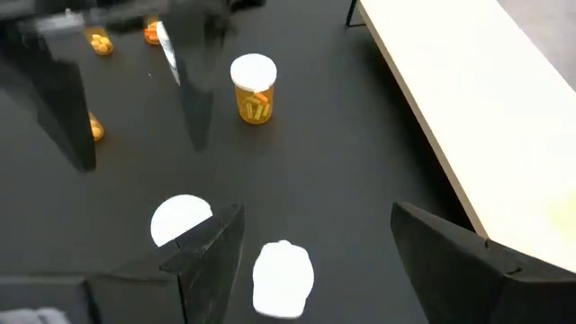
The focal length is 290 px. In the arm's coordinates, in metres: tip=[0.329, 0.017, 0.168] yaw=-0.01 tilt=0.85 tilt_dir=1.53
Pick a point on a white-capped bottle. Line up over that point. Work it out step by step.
White-capped bottle: at (283, 276)
Where the gripper would land: (299, 260)
Offset right in the image: about -0.011 m
Offset up in the image: about -0.011 m
Image right, in the arm's axes = (cos(yaw), sin(yaw)) = (cos(-0.01), sin(-0.01)) = (1.000, -0.010)
Image up, in the arm's axes = (-sin(yaw), cos(yaw)) = (0.010, 1.000)
Move = offset right * image right + offset up * image up = -0.011 * (1.000, -0.010) + (-0.011) * (0.010, 1.000) = (-0.011, -0.011) m
New position = tip + move = (0.329, 0.017) + (-0.011, -0.011) = (0.318, 0.006) m
Length of the move = sqrt((-0.011)^2 + (-0.011)^2) = 0.016 m
Lined up already (within 0.02 m)? 0.016 < 0.02, so yes
